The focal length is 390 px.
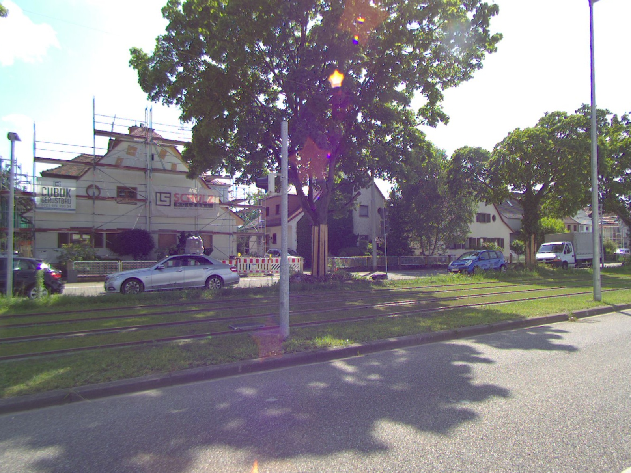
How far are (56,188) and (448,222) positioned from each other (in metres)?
28.2

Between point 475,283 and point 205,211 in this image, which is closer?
point 475,283

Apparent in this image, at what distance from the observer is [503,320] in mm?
7943

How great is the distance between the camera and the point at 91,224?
24.4 meters

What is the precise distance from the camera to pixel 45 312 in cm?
907

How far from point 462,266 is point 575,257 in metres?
13.5

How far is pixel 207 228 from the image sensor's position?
27496mm

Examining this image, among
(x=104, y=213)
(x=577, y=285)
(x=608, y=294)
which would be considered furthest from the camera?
(x=104, y=213)

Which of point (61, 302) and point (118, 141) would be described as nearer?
point (61, 302)

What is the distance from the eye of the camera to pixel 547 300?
34.1ft

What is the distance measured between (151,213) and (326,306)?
2020 centimetres

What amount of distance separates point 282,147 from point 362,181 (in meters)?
9.16

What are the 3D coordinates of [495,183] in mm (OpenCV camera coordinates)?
(12113, -3410, 26451)

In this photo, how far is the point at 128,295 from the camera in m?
11.6

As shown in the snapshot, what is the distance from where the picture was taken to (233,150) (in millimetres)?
18071

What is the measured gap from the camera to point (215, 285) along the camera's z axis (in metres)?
13.1

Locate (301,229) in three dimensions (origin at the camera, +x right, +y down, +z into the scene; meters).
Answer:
(-1.23, -0.58, 32.43)

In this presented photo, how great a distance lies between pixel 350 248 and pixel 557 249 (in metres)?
14.7

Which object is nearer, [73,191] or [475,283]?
[475,283]

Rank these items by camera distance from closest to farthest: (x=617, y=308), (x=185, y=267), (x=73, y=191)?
(x=617, y=308) → (x=185, y=267) → (x=73, y=191)

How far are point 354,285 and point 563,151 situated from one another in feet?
52.2

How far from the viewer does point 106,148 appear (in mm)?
25034

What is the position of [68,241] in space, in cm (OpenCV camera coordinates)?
(-1304, 24, 2014)
